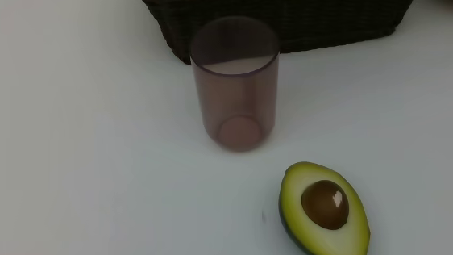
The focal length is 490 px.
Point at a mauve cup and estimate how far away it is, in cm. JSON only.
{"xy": [235, 49], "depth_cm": 39.2}
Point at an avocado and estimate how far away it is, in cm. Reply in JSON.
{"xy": [323, 216], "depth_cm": 35.9}
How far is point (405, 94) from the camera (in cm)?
49.2
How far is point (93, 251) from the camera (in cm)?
38.8
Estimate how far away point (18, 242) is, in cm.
39.2
